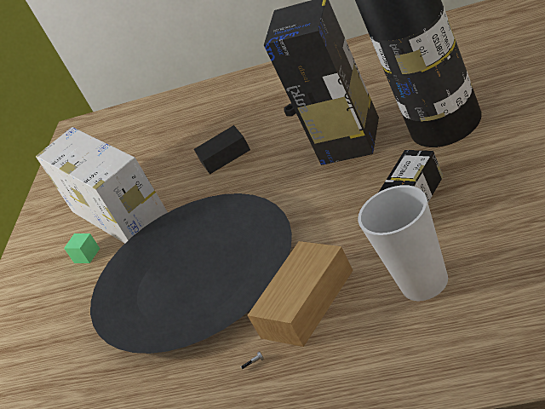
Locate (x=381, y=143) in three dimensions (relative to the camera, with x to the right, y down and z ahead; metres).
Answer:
(0.132, -0.074, 1.414)

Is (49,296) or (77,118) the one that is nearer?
(49,296)

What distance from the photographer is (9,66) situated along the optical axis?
3.835 meters

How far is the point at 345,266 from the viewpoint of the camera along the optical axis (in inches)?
49.11

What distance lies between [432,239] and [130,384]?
14.52 inches

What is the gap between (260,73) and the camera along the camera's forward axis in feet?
5.435

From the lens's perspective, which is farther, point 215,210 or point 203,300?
point 215,210

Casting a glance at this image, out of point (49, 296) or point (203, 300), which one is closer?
point (203, 300)

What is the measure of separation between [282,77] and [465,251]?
12.02 inches

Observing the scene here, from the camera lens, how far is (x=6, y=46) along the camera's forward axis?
3.973 m

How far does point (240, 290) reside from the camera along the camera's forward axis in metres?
1.298

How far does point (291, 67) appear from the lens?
1.339 metres

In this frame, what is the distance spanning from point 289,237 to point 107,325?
23.1cm

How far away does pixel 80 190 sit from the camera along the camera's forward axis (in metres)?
1.457

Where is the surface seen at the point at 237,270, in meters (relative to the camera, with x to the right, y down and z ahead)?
(-0.040, 0.075, 1.332)

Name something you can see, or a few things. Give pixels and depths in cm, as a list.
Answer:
- block (82, 248): 145.6 cm
- cup (407, 244): 112.5 cm

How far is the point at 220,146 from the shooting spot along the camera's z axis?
1.509 meters

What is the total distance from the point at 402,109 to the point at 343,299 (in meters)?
0.257
